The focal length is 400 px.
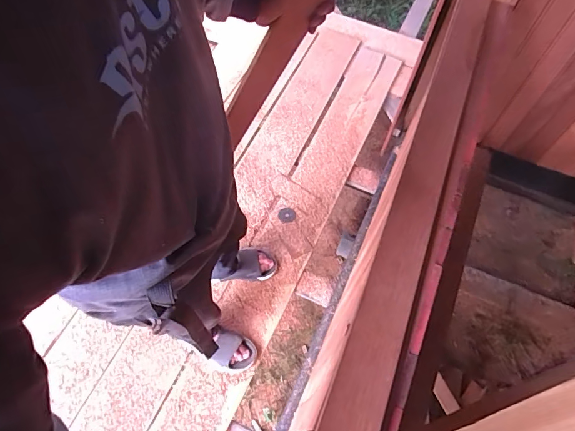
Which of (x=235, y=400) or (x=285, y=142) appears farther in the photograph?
(x=285, y=142)

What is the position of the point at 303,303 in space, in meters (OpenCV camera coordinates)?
(0.083, 0.458, 2.075)

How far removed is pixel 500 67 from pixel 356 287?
825 mm

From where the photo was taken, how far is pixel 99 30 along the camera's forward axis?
197 mm

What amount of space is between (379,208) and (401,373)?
0.853 metres

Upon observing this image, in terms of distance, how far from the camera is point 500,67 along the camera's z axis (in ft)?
4.104

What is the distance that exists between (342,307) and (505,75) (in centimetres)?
89.2

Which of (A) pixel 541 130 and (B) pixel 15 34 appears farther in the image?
(A) pixel 541 130

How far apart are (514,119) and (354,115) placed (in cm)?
57.3

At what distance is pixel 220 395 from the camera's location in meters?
1.131

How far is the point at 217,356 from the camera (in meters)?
1.160

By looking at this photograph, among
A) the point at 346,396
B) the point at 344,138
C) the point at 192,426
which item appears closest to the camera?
the point at 346,396

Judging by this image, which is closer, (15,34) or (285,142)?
(15,34)

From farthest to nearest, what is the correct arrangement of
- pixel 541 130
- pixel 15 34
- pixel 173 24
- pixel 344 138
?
pixel 344 138 > pixel 541 130 > pixel 173 24 > pixel 15 34

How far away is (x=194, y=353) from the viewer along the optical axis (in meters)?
1.185

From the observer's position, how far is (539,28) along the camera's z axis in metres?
1.097

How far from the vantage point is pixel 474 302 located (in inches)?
79.91

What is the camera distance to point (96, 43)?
196mm

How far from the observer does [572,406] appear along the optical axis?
814 mm

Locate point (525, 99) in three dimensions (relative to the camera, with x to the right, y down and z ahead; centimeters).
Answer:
(75.6, -37.0, 126.7)

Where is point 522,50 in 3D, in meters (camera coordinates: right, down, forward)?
(0.696, -0.488, 1.182)

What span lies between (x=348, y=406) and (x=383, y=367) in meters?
0.062

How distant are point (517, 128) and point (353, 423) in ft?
4.158
